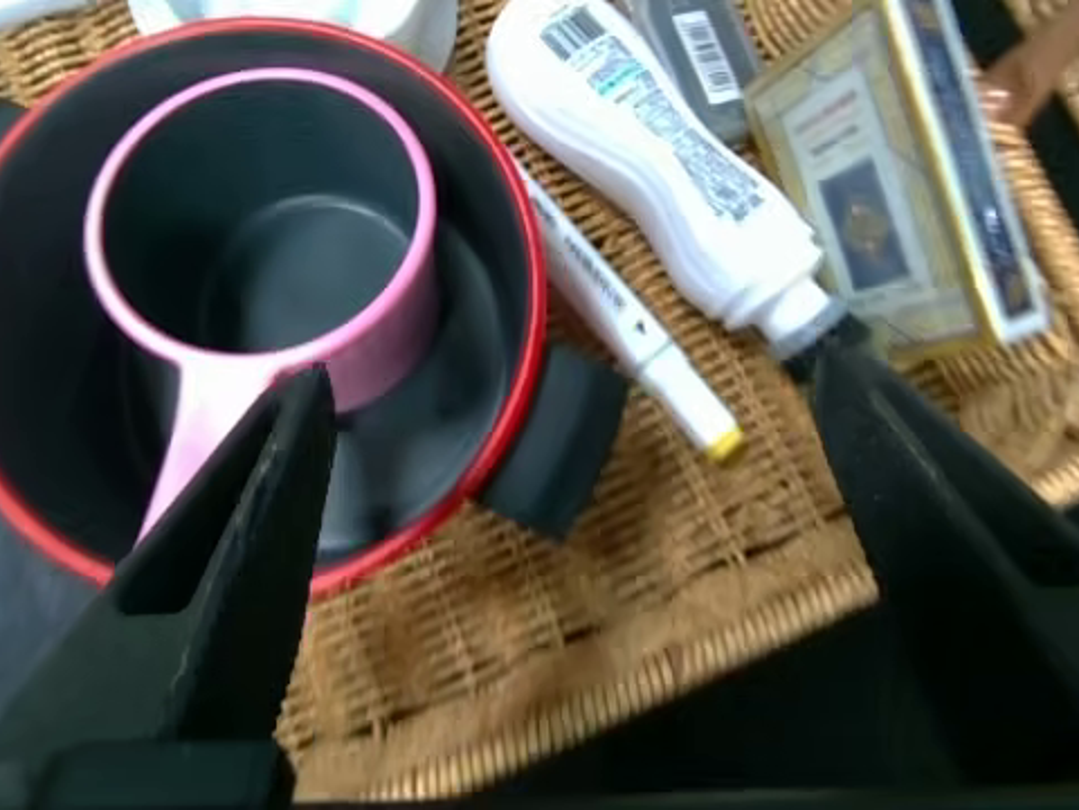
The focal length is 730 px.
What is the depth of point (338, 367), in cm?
18.0
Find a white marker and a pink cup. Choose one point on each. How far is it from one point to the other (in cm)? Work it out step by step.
White marker: pixel (590, 284), depth: about 22.7 cm
Pink cup: pixel (266, 210), depth: about 22.7 cm
Difference across the image: about 10.4 cm
Depth difference = 22.7 - 22.7 = 0.0 cm
Distance = sqrt(difference across the image^2 + depth difference^2) = sqrt(10.4^2 + 0.0^2) = 10.4 cm
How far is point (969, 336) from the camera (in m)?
0.185
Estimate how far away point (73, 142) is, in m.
0.184
